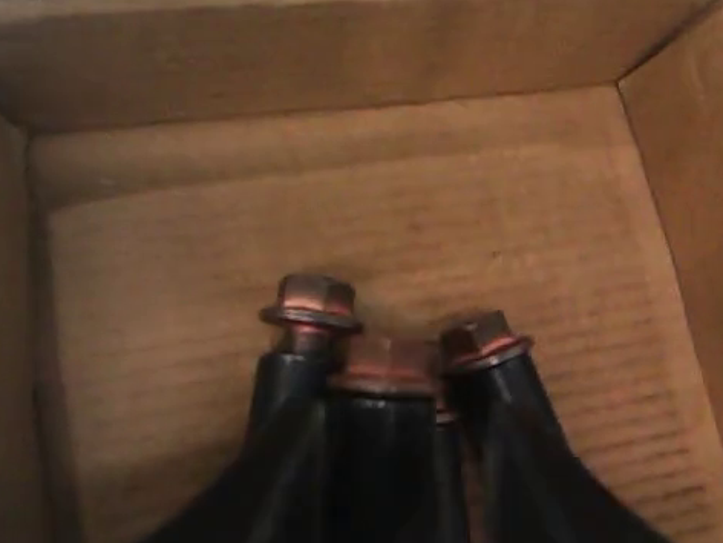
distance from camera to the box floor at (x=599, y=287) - 7 in
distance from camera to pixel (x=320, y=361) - 5 in
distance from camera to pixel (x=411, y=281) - 6 in
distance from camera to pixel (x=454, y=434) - 6 in
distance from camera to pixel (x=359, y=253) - 6 in
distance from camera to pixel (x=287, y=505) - 4 in
